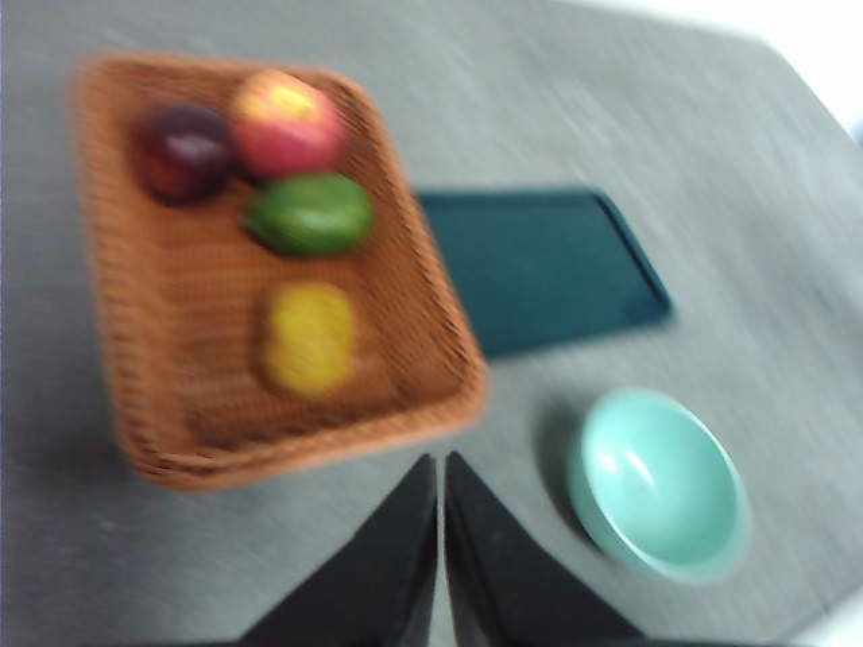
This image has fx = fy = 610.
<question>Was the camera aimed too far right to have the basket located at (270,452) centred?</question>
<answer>yes</answer>
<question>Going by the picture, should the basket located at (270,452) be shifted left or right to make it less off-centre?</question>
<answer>right</answer>
